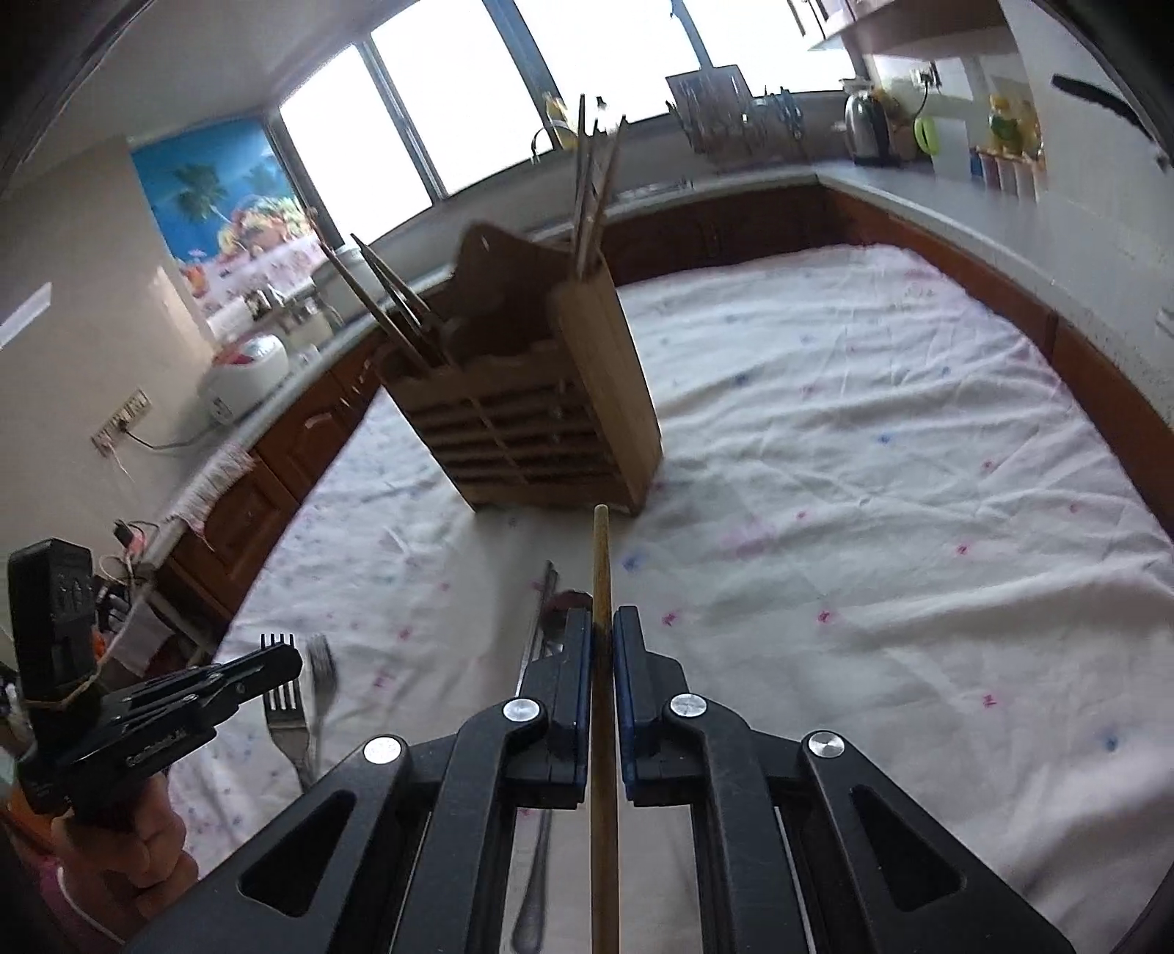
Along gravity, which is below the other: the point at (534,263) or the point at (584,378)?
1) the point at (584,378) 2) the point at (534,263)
1)
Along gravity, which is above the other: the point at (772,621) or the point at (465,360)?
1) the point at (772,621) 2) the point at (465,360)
2)
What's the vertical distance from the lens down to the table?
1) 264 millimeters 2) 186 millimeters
2)
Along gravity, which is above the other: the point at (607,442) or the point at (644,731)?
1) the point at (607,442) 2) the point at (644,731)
2)
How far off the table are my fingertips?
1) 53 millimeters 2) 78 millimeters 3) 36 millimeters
2)
